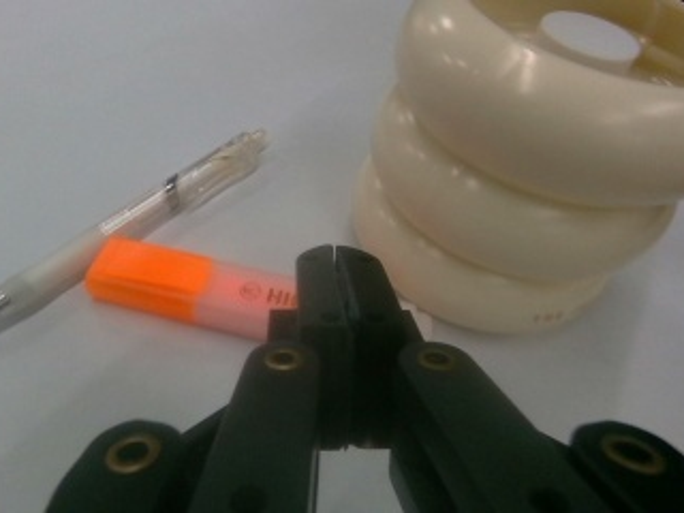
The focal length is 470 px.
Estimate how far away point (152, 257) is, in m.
0.164
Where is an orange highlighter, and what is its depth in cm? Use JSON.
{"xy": [193, 285], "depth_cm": 16.0}
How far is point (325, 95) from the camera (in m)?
0.272
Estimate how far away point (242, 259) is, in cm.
18.8
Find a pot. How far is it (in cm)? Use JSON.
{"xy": [529, 169], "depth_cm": 12.0}
